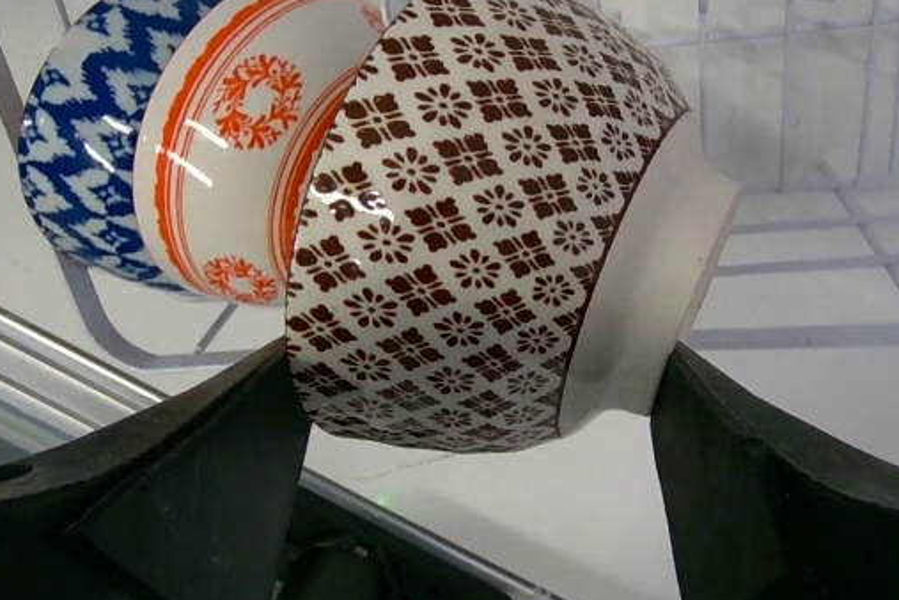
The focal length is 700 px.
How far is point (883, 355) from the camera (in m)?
0.326
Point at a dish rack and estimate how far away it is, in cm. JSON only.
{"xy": [848, 4], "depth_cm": 26.7}
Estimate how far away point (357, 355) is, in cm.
12.0
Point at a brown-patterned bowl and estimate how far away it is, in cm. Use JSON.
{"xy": [513, 222], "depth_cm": 11.2}
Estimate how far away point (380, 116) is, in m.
0.111
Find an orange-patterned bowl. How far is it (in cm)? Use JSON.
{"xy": [245, 105], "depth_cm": 18.5}
